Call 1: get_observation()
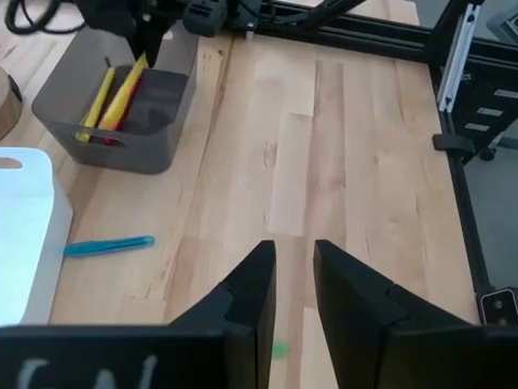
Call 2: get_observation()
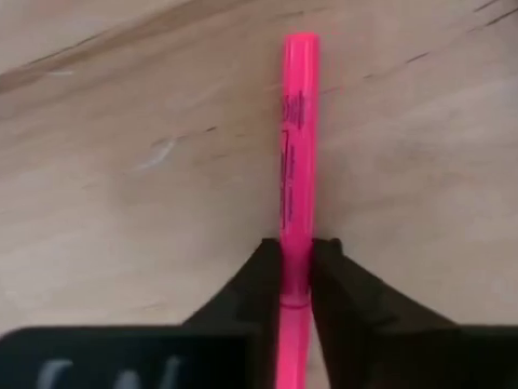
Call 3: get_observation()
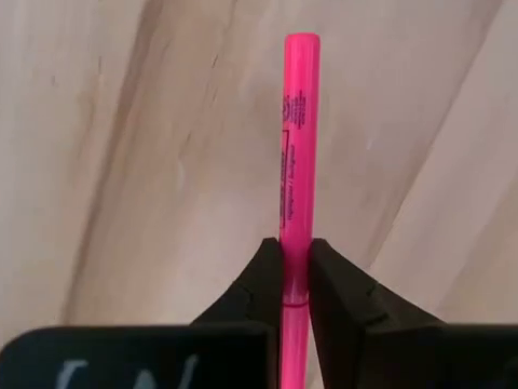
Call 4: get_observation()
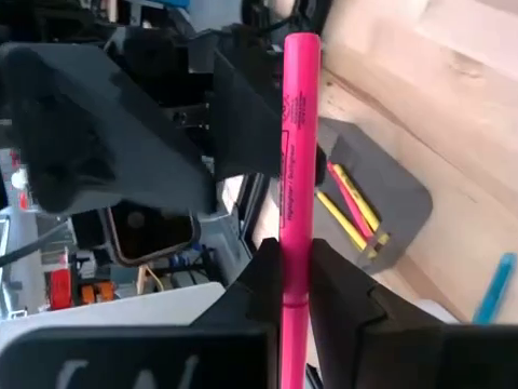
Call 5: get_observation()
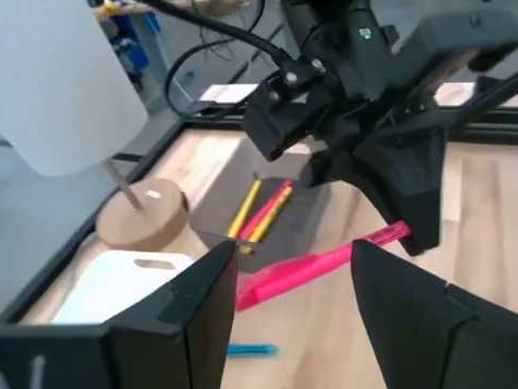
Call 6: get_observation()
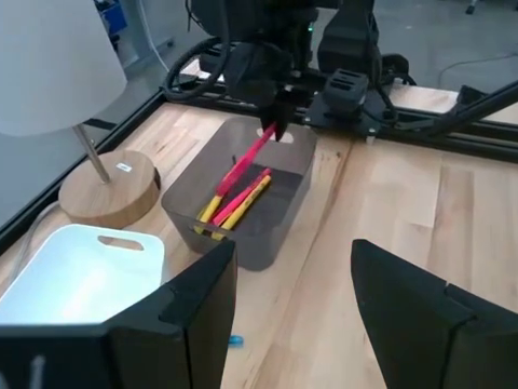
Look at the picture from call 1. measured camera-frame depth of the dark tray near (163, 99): 489 mm.
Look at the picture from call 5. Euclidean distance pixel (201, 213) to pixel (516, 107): 526 mm.
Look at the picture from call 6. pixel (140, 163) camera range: 540 mm.
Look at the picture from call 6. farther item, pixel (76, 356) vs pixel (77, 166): Pixel (77, 166).
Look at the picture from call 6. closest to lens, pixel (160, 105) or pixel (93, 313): Pixel (93, 313).
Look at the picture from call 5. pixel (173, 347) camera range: 52 mm.
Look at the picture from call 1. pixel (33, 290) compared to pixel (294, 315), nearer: Pixel (33, 290).
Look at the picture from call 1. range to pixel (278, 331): 348 mm.
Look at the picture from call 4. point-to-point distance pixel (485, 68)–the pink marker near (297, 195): 318 mm.
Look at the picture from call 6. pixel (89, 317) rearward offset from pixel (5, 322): 58 mm.
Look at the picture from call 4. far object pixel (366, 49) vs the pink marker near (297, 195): Pixel (366, 49).
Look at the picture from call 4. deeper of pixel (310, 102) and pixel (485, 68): Pixel (485, 68).
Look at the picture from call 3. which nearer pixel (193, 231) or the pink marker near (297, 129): The pink marker near (297, 129).
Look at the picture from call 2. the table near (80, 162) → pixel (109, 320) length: 53 mm.
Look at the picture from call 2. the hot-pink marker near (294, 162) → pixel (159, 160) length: 38 mm.
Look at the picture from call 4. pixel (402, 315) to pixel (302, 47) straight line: 66 mm.
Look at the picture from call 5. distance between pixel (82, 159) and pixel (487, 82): 663 mm.
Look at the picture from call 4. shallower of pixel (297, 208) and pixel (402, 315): Pixel (402, 315).
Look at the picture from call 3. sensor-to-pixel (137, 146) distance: 156 mm.
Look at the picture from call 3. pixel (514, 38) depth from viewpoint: 150 mm.
